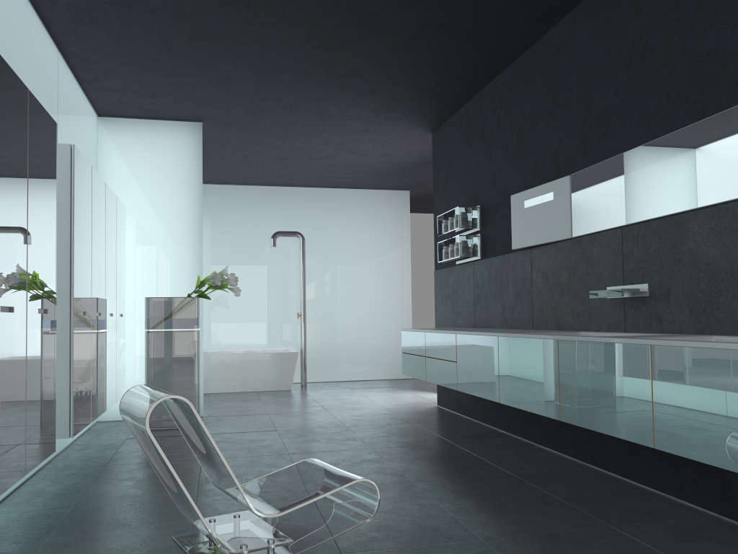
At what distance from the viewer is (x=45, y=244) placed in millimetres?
4042

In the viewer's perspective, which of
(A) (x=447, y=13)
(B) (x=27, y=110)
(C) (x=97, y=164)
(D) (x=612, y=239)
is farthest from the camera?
(C) (x=97, y=164)

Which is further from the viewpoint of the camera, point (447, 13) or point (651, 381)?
point (447, 13)

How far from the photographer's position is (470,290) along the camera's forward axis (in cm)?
755

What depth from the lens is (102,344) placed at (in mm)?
5997

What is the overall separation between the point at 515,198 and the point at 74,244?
12.9ft

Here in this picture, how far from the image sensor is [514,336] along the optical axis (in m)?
4.82

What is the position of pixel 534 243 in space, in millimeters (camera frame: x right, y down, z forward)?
(1520, -436, 5873)

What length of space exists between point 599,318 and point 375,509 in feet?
8.19

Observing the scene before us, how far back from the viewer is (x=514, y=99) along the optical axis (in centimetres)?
645

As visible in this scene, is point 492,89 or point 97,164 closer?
point 492,89

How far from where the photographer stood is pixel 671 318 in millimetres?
4205

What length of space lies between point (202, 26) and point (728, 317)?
15.4 feet

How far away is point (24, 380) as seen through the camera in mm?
3583

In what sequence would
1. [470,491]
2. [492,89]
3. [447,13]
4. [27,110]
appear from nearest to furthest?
[27,110]
[470,491]
[447,13]
[492,89]

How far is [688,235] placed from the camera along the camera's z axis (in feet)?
13.3

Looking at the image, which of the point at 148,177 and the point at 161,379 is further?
the point at 148,177

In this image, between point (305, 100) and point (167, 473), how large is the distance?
17.7 ft

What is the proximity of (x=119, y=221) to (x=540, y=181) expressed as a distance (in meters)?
4.49

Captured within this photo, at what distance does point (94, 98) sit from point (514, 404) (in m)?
5.82

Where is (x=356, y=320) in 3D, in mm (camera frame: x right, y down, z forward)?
(-247, 581, 12507)

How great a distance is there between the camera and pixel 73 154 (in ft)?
15.9

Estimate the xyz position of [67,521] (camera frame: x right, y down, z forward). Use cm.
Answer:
(-185, 141, 392)
